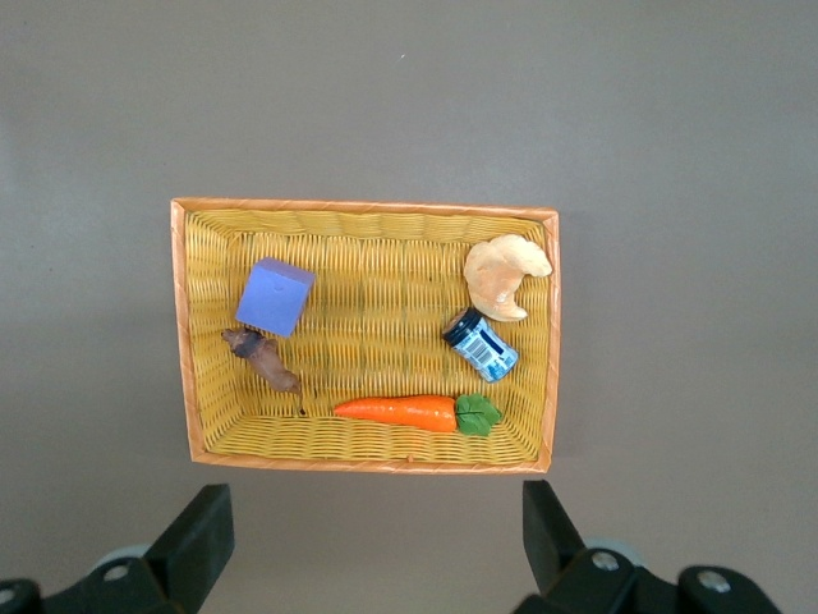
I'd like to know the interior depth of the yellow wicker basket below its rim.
66 millimetres
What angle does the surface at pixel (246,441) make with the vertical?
26 degrees
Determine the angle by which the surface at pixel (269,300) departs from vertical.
88 degrees
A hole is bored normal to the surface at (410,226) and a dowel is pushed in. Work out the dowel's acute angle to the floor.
25 degrees
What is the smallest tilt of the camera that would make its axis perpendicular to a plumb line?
83 degrees
